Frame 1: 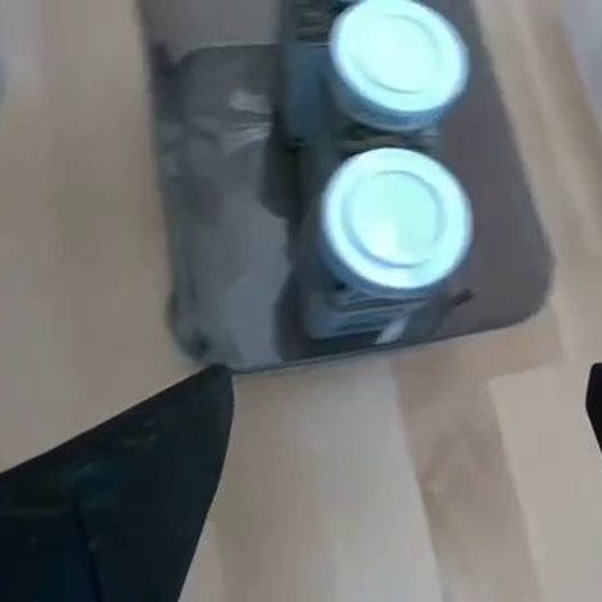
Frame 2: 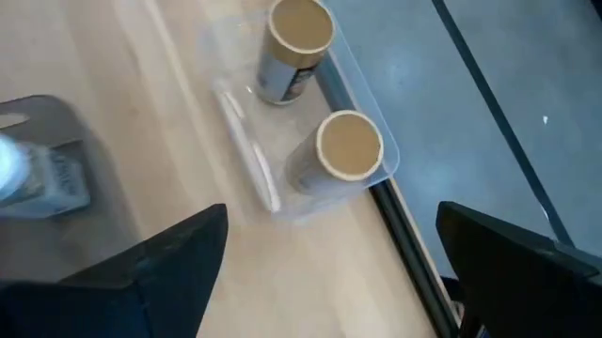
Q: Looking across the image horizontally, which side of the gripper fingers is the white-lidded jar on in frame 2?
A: left
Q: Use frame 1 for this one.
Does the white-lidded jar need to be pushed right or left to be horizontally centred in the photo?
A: left
